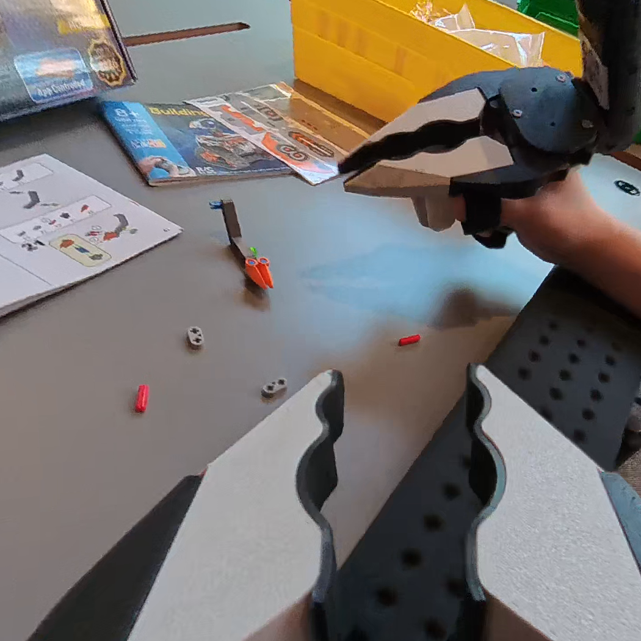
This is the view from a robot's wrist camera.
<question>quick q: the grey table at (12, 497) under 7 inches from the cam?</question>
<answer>no</answer>
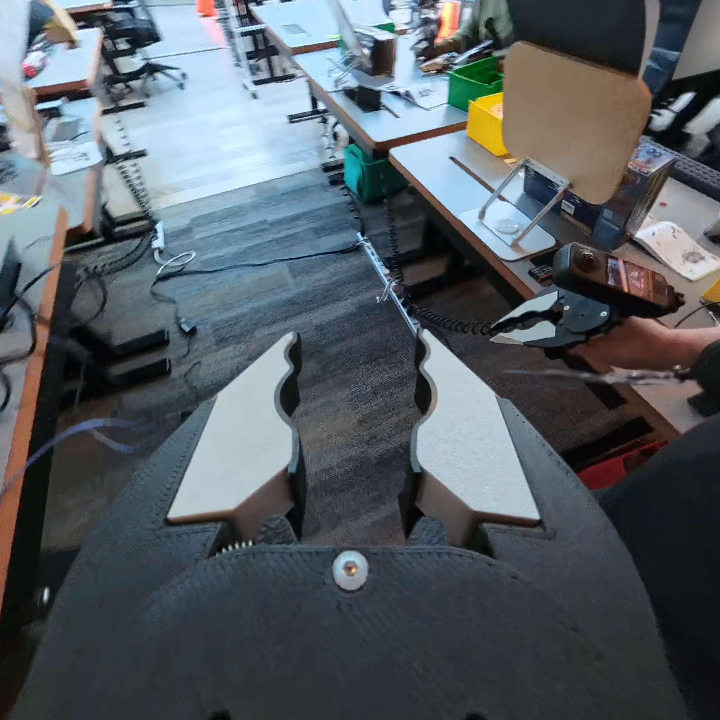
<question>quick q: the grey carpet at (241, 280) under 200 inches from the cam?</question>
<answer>yes</answer>
